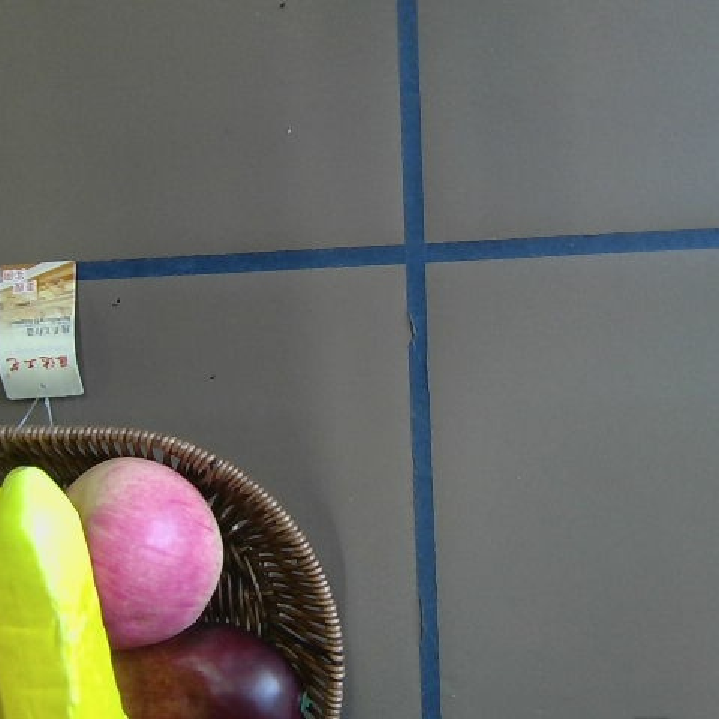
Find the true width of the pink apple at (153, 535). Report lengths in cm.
Best guess: 5.6 cm.
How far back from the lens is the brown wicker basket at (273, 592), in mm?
The depth is 360 mm.
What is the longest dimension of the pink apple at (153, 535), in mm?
I'd guess 81 mm.
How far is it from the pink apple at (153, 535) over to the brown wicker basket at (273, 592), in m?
About 0.094 m.
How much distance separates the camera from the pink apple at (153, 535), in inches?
11.4 in or so.
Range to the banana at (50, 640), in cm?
Roughly 25.5 cm.
